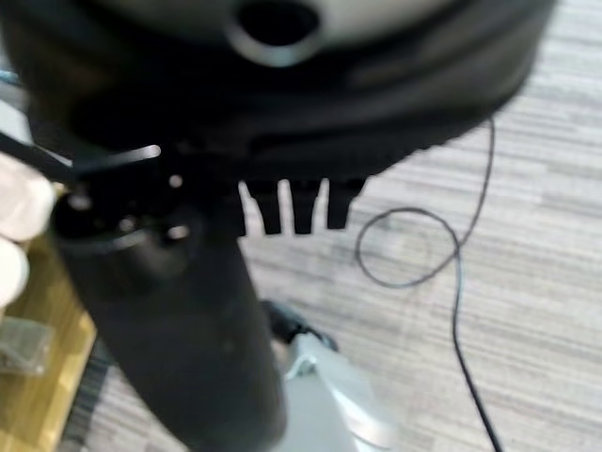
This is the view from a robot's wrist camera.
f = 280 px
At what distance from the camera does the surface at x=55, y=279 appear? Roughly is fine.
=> 53 centimetres.
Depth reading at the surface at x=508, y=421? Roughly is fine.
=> 46 centimetres.
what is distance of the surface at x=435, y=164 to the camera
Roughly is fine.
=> 55 centimetres.
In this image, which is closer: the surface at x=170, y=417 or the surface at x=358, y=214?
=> The surface at x=170, y=417.
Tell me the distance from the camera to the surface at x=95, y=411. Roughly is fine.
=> 58 centimetres.
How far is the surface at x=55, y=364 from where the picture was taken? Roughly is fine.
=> 50 centimetres.
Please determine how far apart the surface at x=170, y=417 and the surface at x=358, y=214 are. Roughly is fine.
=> 51 centimetres.
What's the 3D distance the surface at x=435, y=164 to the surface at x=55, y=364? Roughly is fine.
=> 79 centimetres.
